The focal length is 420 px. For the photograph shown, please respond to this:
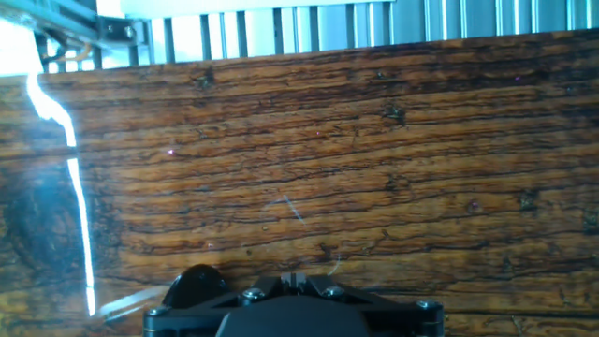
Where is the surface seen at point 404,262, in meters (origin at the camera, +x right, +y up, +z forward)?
(0.117, -0.112, 0.485)

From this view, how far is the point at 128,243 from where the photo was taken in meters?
0.48

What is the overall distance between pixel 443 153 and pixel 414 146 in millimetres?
33

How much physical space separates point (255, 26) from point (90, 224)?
11.34 inches

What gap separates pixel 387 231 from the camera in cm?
48.2

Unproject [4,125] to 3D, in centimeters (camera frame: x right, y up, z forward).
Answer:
(-33.0, 4.3, 46.9)

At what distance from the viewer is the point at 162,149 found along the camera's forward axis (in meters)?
0.47

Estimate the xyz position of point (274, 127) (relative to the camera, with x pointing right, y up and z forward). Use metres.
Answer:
(-0.031, 0.041, 0.473)

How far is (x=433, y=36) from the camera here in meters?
0.47

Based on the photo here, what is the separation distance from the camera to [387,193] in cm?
47.9

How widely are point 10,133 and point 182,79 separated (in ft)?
0.65

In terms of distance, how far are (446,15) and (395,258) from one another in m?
0.28

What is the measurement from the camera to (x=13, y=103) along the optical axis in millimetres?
467

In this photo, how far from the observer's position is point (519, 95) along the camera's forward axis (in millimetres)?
473

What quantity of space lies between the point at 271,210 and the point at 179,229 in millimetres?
107

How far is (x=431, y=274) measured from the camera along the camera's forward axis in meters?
0.49

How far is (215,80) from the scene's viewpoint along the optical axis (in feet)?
1.54

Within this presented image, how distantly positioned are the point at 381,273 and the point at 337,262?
0.05m
